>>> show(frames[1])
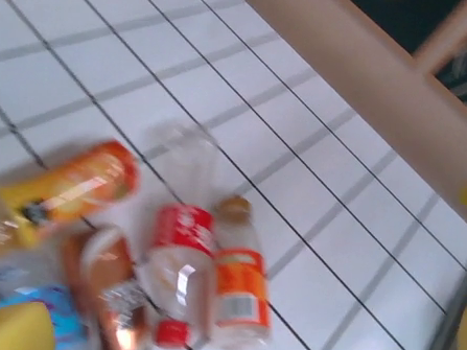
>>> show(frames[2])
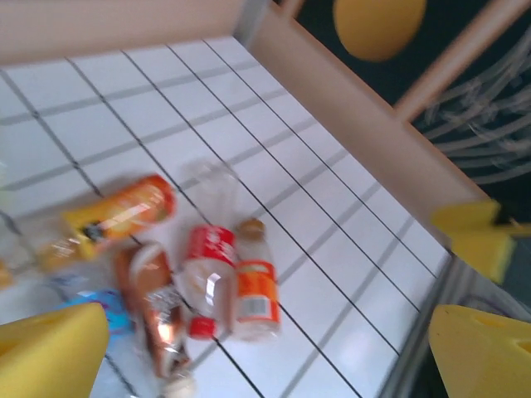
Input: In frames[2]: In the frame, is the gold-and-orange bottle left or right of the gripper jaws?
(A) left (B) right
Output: (A) left
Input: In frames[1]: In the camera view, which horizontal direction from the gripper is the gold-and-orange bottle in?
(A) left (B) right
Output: (A) left
